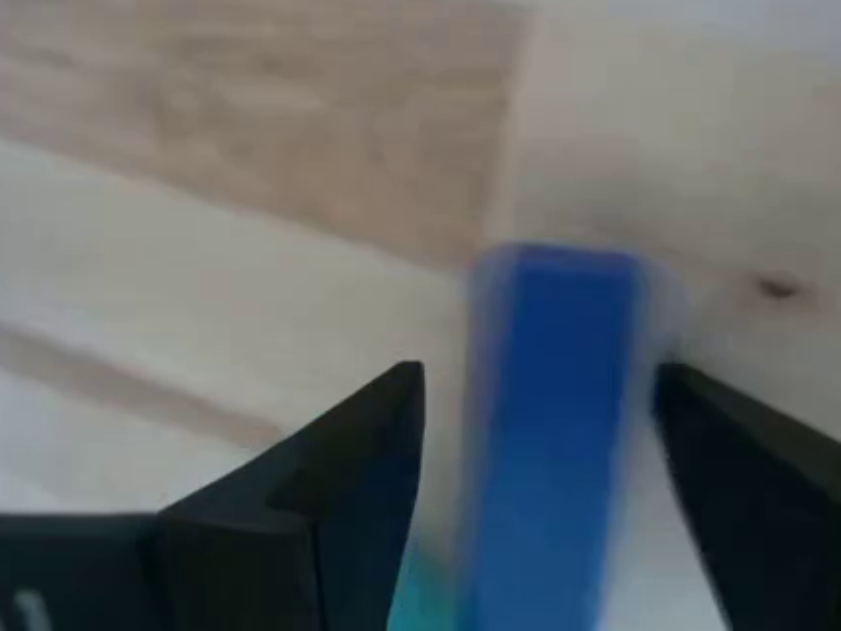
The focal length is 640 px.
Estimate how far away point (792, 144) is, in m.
0.09
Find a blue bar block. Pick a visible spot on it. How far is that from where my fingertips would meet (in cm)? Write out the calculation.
Where the fingertips would meet: pixel (553, 391), depth ≈ 10.9 cm
Blue bar block: pixel (562, 297), depth ≈ 9.7 cm
Ahead = object depth − fingertip depth = 9.7 − 10.9 = -1.2 cm
Right of the fingertips ≈ 0.0 cm
Down from the fingertips ≈ -1.6 cm
Straight-line distance = √(ahead² + right² + down²) = √((-1.2)² + 0.0² + (-1.6)²) = 2.0 cm
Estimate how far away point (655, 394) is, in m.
0.11
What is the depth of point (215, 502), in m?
0.06
